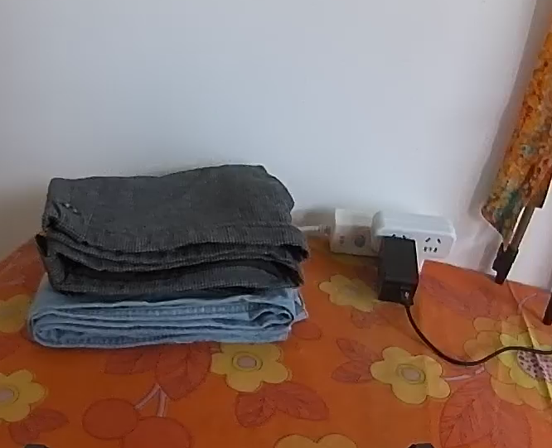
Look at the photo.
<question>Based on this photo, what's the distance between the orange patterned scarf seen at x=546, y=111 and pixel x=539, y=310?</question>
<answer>0.240 metres</answer>
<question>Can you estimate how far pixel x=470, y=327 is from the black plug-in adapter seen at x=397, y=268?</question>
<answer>0.103 metres</answer>
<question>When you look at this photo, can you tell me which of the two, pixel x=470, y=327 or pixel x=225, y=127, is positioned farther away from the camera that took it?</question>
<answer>pixel x=225, y=127</answer>
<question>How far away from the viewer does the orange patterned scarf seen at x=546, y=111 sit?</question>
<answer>0.517 metres</answer>
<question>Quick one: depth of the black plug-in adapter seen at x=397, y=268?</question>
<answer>0.519 metres</answer>
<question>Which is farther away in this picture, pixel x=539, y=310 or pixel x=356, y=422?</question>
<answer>pixel x=539, y=310</answer>
